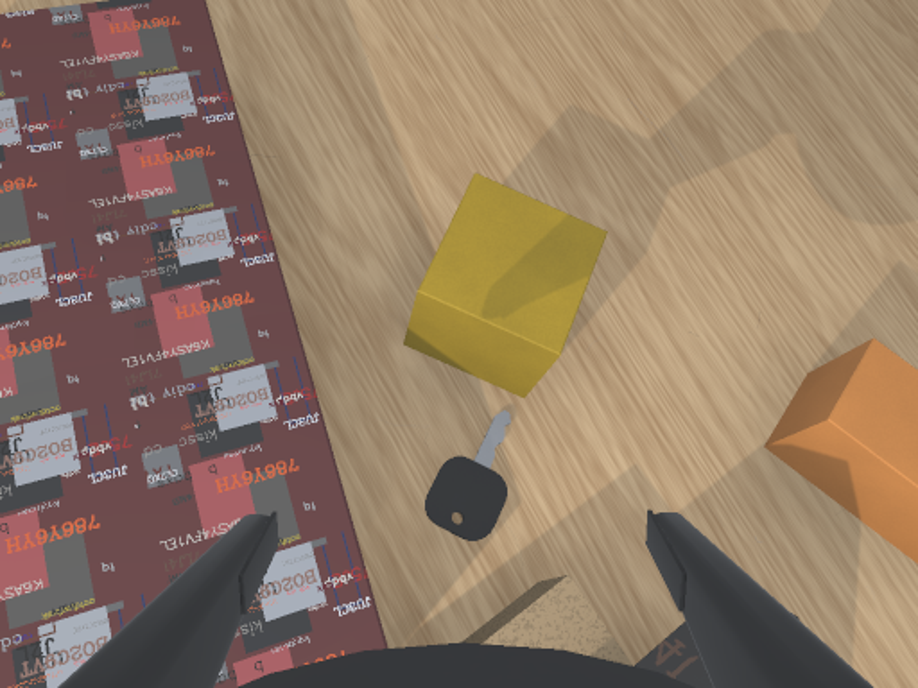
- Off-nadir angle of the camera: 22°
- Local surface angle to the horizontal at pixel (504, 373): 90°
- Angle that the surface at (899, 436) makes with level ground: 0°
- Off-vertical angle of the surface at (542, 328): 90°
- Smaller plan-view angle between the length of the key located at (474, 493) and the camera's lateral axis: 65°
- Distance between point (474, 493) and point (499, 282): 7.1 centimeters
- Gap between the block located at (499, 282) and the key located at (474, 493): 0.8 centimeters
